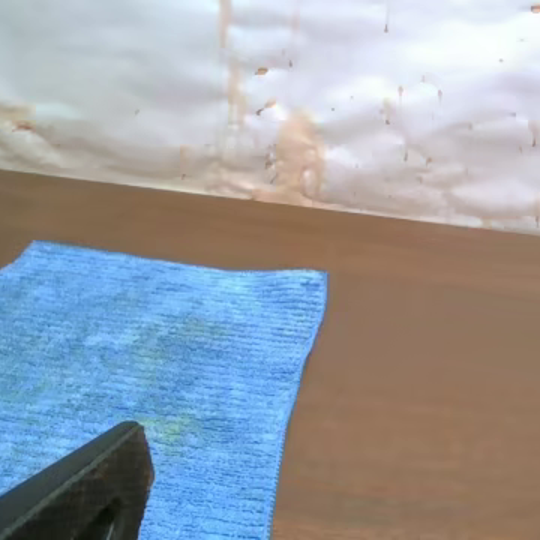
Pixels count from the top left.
Input: Along the gripper's forward direction, how far do the fingertips have left to the cloth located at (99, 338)? Reply in plain English.
Output: Approximately 22.2 centimeters.
Input: Left/right offset of the cloth with respect to the end effector? Reply in plain English.
Output: Best guess: 19.6 centimeters to the left.
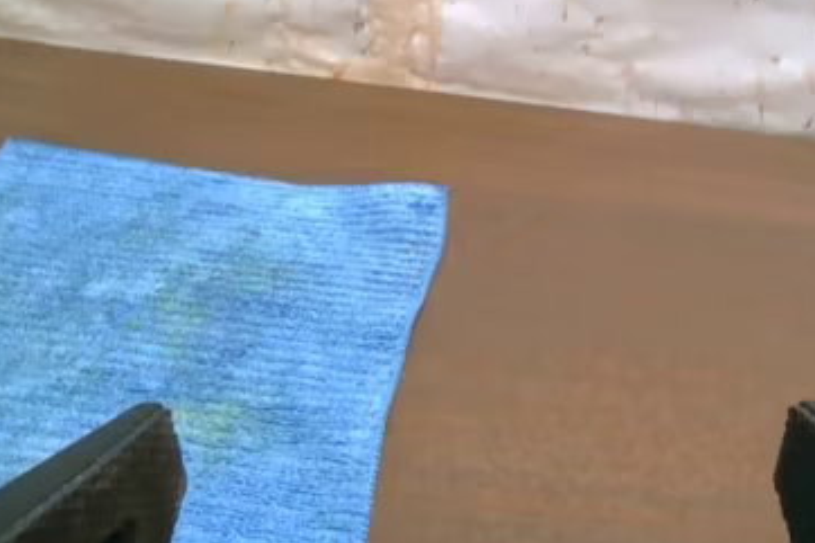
Input: Along the gripper's forward direction, how far do the fingertips have left to the cloth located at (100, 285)? Reply in plain English.
Output: Approximately 22.2 centimeters.
Input: Left/right offset of the cloth with respect to the end effector? Reply in plain English.
Output: Best guess: 19.9 centimeters to the left.
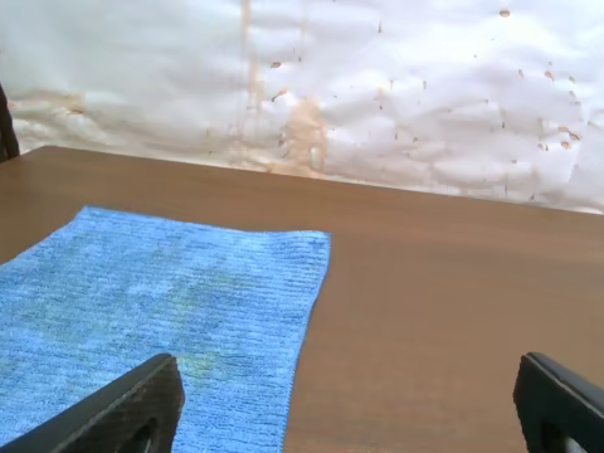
Input: Along the gripper's forward direction, how far do the fingertips have left to the cloth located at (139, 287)? Reply in plain English.
Output: Approximately 22.2 centimeters.
Input: Left/right offset of the cloth with respect to the end effector? Reply in plain English.
Output: Best guess: 19.6 centimeters to the left.
